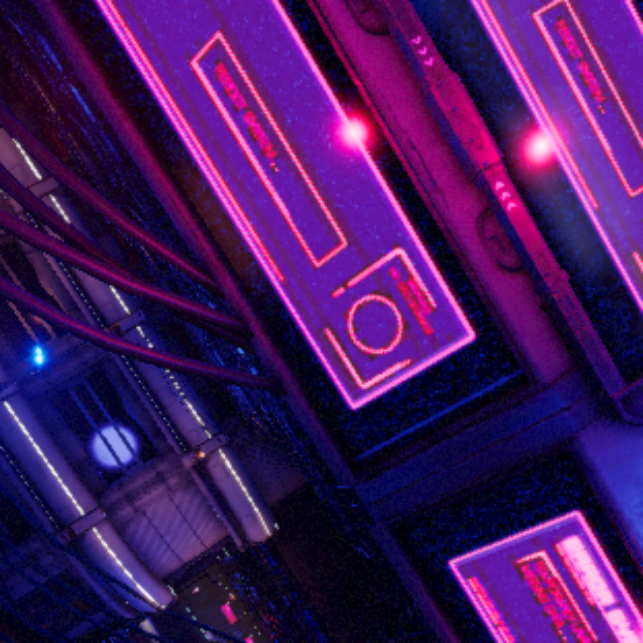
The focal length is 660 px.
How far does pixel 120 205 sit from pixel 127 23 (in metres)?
17.3

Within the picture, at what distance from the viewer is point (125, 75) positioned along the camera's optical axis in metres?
4.70

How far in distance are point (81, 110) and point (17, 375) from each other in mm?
9624

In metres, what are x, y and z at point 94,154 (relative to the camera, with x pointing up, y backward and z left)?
(4.65, -21.67, 6.65)

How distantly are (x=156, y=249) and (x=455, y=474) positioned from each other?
8.32 feet

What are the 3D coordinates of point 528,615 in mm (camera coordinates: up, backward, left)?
(-1986, -4092, -1399)

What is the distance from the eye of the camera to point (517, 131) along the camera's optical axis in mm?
3709

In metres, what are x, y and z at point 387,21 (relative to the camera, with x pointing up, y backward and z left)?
(1.49, -3.77, -0.36)

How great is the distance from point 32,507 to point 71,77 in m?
12.6

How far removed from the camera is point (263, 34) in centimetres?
423

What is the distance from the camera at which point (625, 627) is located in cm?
381

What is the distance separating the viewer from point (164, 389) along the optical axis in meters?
22.6

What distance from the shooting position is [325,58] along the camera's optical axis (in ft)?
13.4

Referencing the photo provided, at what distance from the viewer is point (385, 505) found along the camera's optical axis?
4.34m

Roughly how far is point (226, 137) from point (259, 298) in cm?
99

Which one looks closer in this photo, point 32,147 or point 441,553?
point 441,553

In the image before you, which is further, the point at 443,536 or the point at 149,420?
the point at 149,420

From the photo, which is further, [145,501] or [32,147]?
[145,501]

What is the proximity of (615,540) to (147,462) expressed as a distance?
21.1 meters

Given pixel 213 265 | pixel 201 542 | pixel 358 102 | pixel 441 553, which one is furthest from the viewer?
pixel 201 542

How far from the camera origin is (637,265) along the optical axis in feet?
12.0

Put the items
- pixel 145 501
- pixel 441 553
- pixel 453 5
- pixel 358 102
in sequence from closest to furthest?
pixel 453 5
pixel 358 102
pixel 441 553
pixel 145 501

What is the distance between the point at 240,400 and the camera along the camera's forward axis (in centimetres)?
2088
